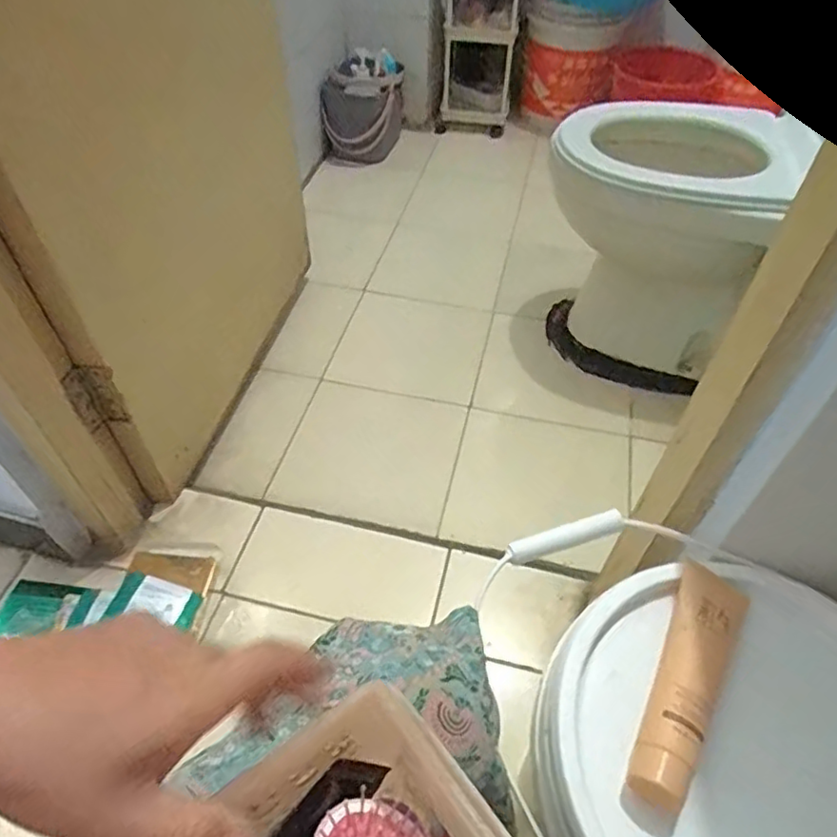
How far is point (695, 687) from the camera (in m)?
0.434
